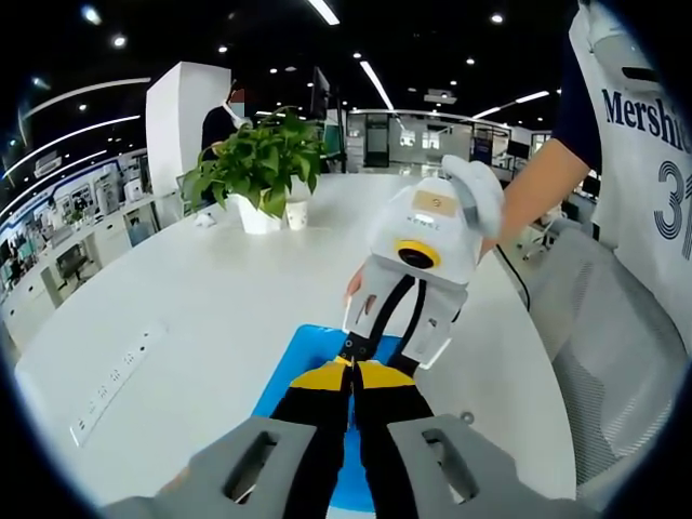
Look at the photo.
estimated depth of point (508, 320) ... 285 mm
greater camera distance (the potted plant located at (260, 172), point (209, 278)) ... the potted plant located at (260, 172)
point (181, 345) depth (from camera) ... 251 mm
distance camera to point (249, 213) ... 581 mm
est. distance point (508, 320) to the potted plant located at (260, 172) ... 585 mm
